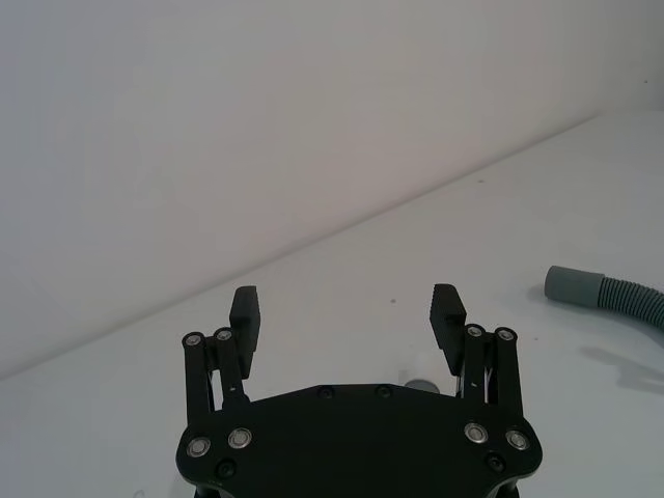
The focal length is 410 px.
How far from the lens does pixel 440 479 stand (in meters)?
0.085

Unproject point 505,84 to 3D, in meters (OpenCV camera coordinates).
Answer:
(0.260, -0.247, 0.602)

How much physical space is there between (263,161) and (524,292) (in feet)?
0.979

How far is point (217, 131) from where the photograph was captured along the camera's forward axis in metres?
0.404

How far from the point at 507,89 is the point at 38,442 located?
2.292ft

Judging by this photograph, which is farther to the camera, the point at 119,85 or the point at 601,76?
the point at 601,76

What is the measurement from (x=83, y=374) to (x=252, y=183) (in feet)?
0.824

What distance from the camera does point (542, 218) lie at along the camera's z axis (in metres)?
0.499

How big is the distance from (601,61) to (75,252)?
837 mm

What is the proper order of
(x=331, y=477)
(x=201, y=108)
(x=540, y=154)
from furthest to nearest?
1. (x=540, y=154)
2. (x=201, y=108)
3. (x=331, y=477)

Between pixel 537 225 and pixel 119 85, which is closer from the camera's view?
pixel 119 85

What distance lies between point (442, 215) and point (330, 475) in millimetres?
487

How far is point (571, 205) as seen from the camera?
513 mm

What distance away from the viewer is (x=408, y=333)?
0.363m

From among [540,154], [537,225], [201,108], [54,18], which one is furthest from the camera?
[540,154]

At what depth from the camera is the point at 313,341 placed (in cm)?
37.2

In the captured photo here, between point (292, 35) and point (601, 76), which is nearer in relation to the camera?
point (292, 35)

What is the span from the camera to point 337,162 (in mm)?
500

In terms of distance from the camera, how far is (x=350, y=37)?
1.470ft

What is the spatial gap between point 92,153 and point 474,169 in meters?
0.528

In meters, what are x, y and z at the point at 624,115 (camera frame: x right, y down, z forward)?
(0.545, -0.251, 0.751)

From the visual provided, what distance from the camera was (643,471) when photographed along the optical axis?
9.48 inches

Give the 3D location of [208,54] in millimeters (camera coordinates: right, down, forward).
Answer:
(-113, -180, 373)
